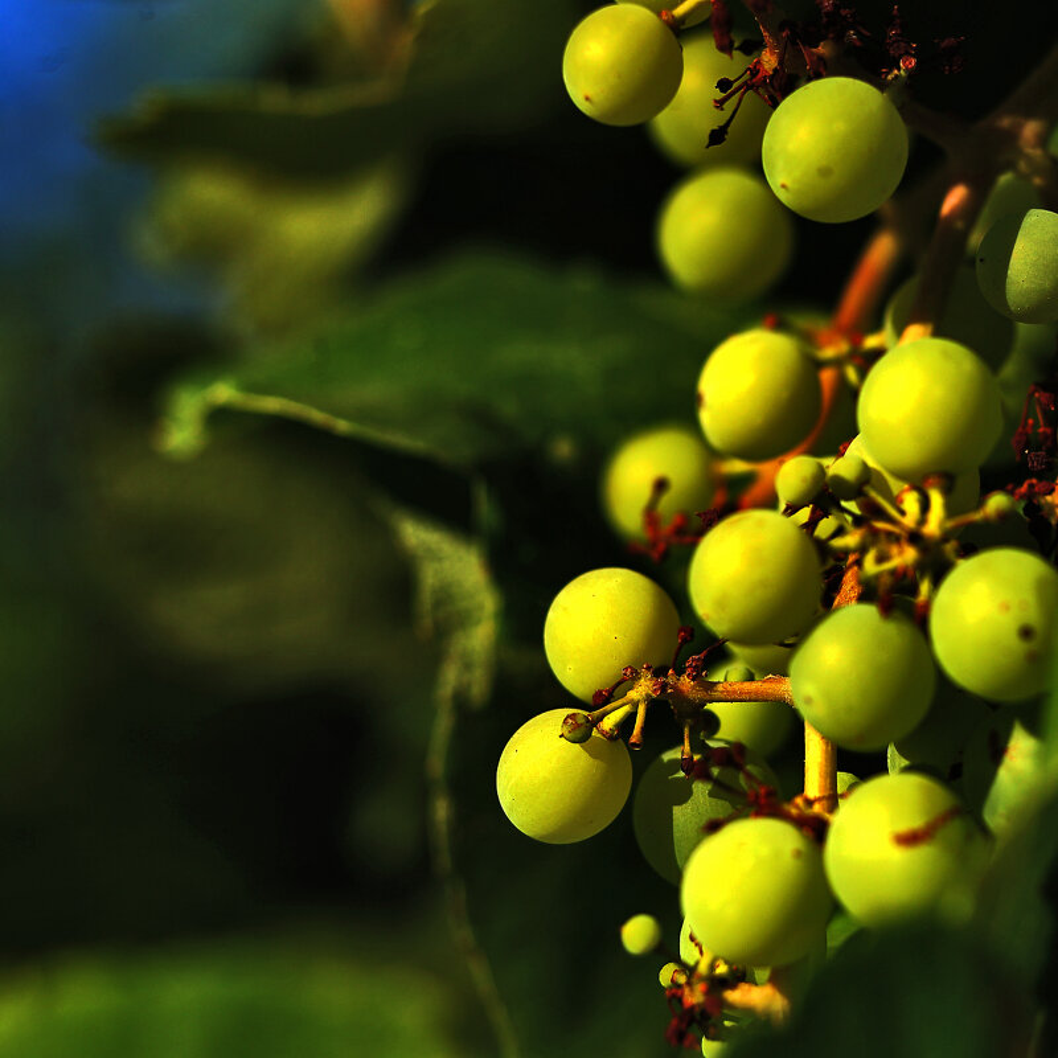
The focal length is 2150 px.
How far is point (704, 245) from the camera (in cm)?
24.7
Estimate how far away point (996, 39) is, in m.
0.255
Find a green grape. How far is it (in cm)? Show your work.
Location: (997, 623)
Edge pixels: (985, 697), (1009, 548)
Span in pixels = √((1009 − 985)² + (697 − 548)²) = 151 px
Real span ≈ 1.3 cm
Distance from the camera = focal length × real span ÷ span in pixels = 2150 × 1.3 ÷ 151 = 18.5 cm
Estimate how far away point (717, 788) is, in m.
0.201
